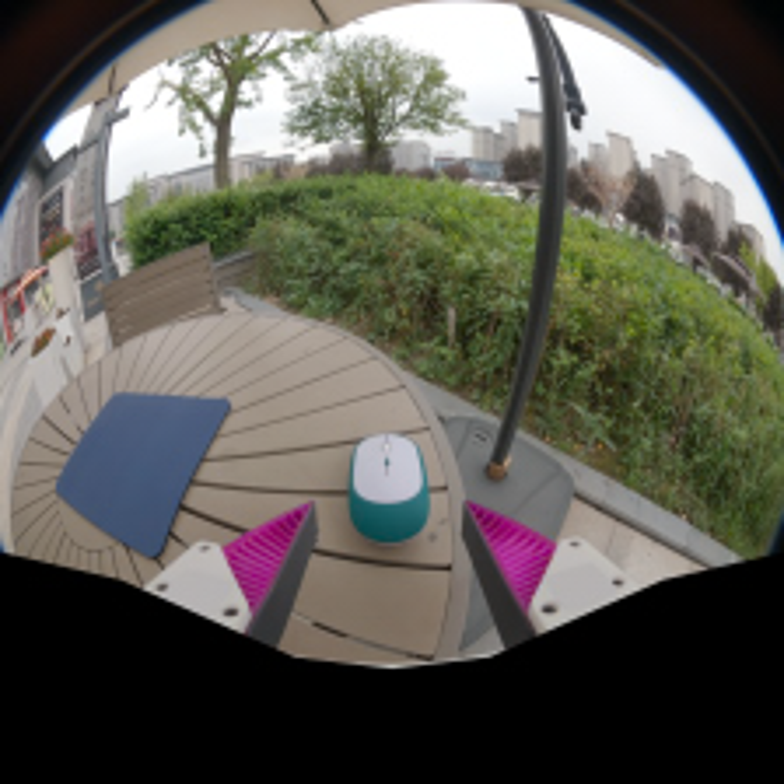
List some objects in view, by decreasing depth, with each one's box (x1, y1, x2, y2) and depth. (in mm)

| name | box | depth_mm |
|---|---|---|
| gray umbrella base | [444, 416, 574, 651] | 908 |
| brown wooden chair | [102, 245, 224, 346] | 830 |
| black umbrella pole | [486, 7, 567, 480] | 656 |
| teal and white mouse | [350, 434, 430, 546] | 198 |

